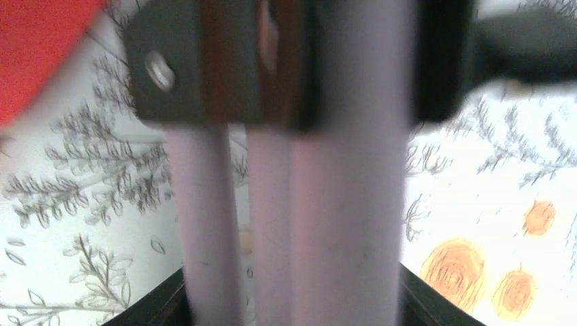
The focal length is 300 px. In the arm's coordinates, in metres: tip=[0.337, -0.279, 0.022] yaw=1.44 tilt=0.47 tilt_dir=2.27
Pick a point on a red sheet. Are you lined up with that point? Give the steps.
Red sheet: pixel (43, 25)
Going straight down, the gripper lands at: (295, 268)
Gap right in the image ~ -0.067 m
Gap up in the image ~ 0.074 m
Image right, in the arm's axes = (cos(yaw), sin(yaw)) = (cos(1.44), sin(1.44)) = (0.130, 0.991)
Image up, in the arm's axes = (-sin(yaw), cos(yaw)) = (-0.991, 0.130)
Move = gap right * image right + gap up * image up = -0.067 * (0.130, 0.991) + 0.074 * (-0.991, 0.130) = (-0.082, -0.057) m
Goal = tip + move = (0.337, -0.279) + (-0.082, -0.057) = (0.255, -0.336) m
Distance to move = sqrt((-0.082)**2 + (-0.057)**2) = 0.100 m
Lined up (within 0.02 m)? 0.100 >= 0.02, so no
